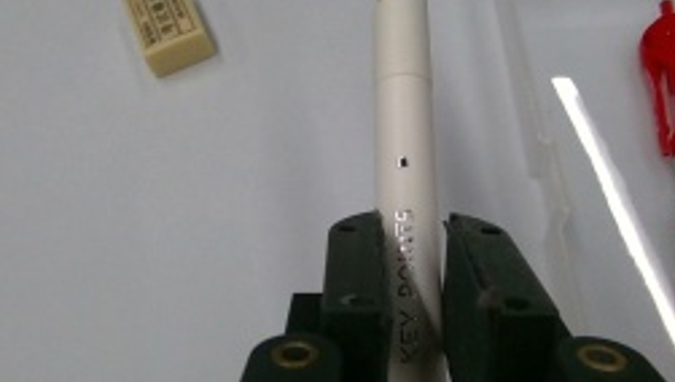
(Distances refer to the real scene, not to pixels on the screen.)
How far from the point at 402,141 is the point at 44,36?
0.19 meters

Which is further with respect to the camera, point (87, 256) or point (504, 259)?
point (87, 256)

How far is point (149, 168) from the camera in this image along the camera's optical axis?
0.641 ft

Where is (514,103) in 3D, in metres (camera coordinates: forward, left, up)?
(0.191, -0.058, 0.028)

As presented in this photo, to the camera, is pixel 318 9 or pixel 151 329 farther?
pixel 318 9

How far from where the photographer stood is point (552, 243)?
164mm

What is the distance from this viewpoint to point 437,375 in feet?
0.28

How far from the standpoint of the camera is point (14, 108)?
0.21 m

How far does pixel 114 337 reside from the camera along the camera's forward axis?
0.554 ft

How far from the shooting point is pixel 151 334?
0.17 meters

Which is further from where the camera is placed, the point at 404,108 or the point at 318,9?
the point at 318,9

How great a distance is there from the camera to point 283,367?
0.213 ft

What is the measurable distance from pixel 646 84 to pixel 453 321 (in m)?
0.14

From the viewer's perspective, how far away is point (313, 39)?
0.701 feet

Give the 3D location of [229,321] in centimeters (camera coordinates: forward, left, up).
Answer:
(16.7, 3.1, -3.7)

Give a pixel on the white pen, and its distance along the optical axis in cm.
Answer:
[407, 149], 9.5 cm

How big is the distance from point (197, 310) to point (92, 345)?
0.104 ft

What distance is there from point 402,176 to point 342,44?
12.7cm
